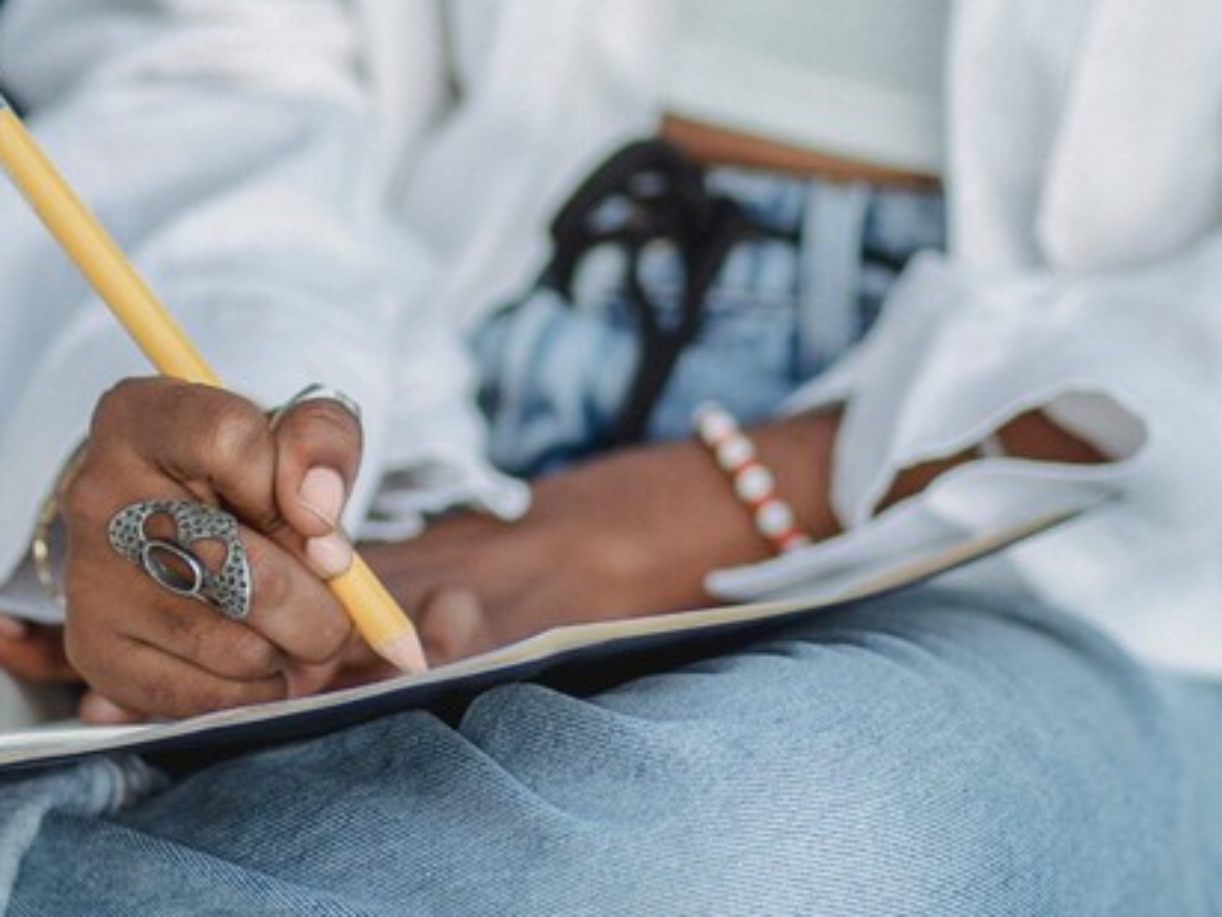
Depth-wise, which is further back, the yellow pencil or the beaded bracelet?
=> The beaded bracelet.
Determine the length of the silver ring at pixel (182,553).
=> ~3.3 cm.
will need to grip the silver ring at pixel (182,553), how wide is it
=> ~2.0 cm.
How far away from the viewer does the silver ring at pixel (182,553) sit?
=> ~71.5 cm.
